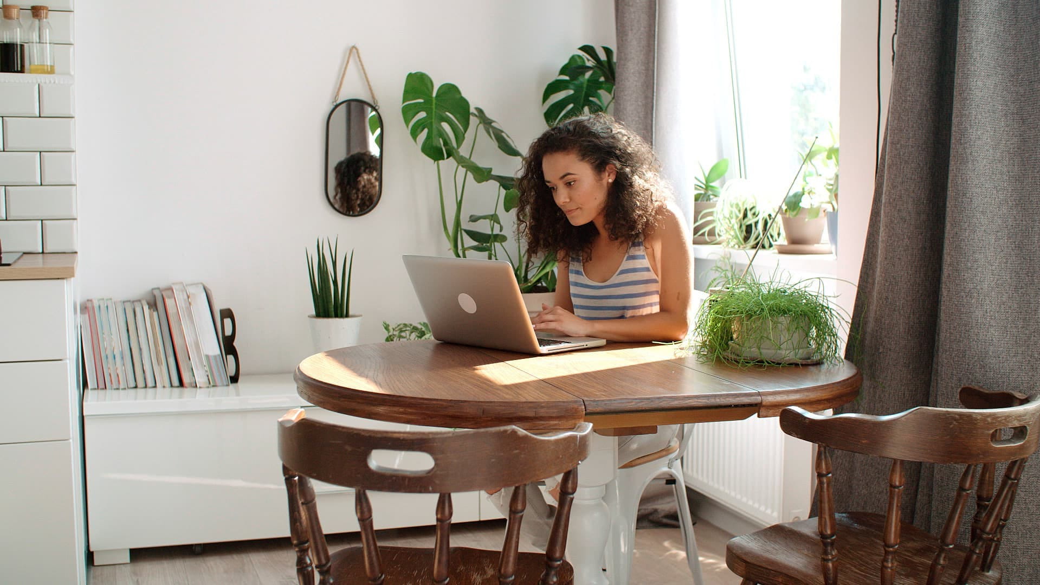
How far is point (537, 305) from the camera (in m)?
3.232
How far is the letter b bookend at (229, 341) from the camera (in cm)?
310.5
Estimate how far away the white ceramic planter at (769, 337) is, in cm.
175.8
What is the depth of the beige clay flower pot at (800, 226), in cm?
277.5
